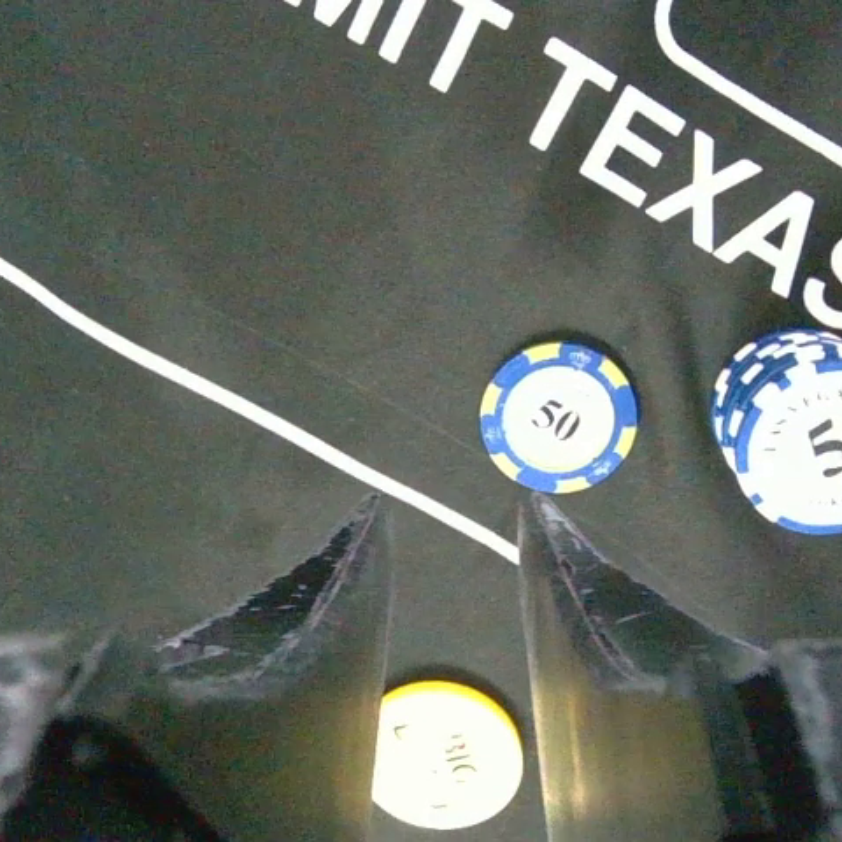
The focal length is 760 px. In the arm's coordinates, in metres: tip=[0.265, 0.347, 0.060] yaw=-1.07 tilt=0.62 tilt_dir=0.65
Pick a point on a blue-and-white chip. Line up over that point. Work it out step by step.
Blue-and-white chip: pixel (562, 420)
Spot straight below the gripper: (476, 439)
Gap right in the image ≈ 0.021 m
Gap up in the image ≈ 0.005 m
Image right, in the arm's axes = (cos(yaw), sin(yaw)) = (cos(-1.07), sin(-1.07)) = (0.480, -0.877)
Image up, in the arm's axes = (-sin(yaw), cos(yaw)) = (0.877, 0.480)
Move = gap right × image right + gap up × image up = 0.021 × (0.480, -0.877) + 0.005 × (0.877, 0.480) = (0.014, -0.016) m
Target = tip + move = (0.265, 0.347) + (0.014, -0.016) = (0.279, 0.331) m
Length of the move = √(0.014² + (-0.016)²) = 0.021 m
Already lined up (within 0.02 m)? 0.021 ≥ 0.02, so no
